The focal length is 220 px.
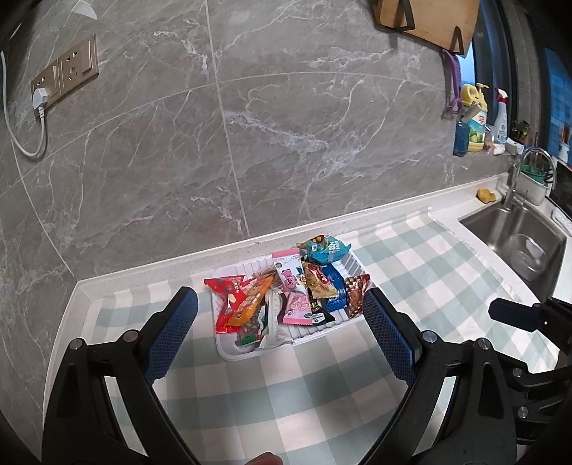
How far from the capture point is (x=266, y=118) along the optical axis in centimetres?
32.5

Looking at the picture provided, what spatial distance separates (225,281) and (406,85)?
0.532m

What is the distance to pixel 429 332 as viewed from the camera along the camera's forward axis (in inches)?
2.63

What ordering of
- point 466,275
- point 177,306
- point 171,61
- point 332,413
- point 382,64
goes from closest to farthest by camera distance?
point 177,306
point 332,413
point 171,61
point 382,64
point 466,275

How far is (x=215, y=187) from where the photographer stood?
368mm

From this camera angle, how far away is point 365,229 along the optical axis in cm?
48.7

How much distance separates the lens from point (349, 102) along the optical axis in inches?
13.36

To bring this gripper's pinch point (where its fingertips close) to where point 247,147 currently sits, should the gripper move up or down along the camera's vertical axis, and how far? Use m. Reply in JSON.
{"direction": "up", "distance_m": 0.170}

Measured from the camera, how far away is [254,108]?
1.023 ft

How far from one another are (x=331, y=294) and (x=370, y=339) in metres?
0.098

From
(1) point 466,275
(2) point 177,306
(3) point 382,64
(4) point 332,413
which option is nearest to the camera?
(2) point 177,306

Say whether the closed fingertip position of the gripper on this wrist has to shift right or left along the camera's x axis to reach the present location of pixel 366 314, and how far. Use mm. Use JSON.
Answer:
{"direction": "right", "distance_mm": 48}

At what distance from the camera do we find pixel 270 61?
0.273m

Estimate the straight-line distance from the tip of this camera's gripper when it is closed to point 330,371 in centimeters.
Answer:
22.6

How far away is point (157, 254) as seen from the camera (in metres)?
0.404

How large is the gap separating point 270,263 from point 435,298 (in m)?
0.338

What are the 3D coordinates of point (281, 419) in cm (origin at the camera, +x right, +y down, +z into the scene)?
(0.4, 25.1, 21.1)

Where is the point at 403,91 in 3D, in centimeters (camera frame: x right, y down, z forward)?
(26.1, -28.9, 34.4)

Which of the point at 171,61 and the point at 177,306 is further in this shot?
the point at 171,61

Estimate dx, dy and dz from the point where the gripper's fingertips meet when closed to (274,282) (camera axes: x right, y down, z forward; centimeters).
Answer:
(-0.8, 5.1, 22.1)

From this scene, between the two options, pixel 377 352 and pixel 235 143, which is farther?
pixel 235 143

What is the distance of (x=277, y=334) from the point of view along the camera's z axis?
10.64 inches

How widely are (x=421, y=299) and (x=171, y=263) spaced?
493 mm

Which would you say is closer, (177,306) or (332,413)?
(177,306)

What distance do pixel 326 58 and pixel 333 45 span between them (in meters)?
0.031

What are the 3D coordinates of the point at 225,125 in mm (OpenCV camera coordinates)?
(-85, -164, 315)

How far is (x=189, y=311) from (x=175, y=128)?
0.986ft
